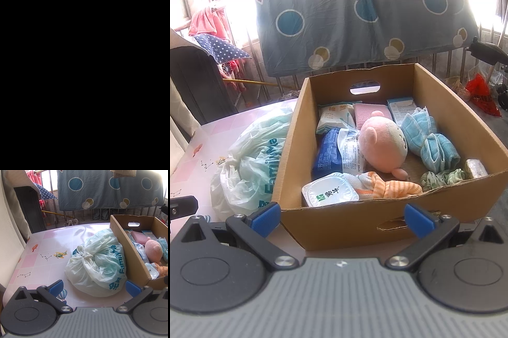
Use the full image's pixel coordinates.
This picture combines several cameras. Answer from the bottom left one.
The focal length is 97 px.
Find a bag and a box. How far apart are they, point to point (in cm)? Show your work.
Bag: pixel (97, 263), depth: about 28.9 cm
Box: pixel (134, 263), depth: about 26.8 cm
Gap in the image plane: about 10.6 cm
Depth gap = 28.9 - 26.8 = 2.1 cm
Total distance = sqrt(gap in the image plane^2 + depth gap^2) = sqrt(10.6^2 + 2.1^2) = 10.8 cm
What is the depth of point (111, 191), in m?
1.194
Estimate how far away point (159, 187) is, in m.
1.046
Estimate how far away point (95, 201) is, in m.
1.305
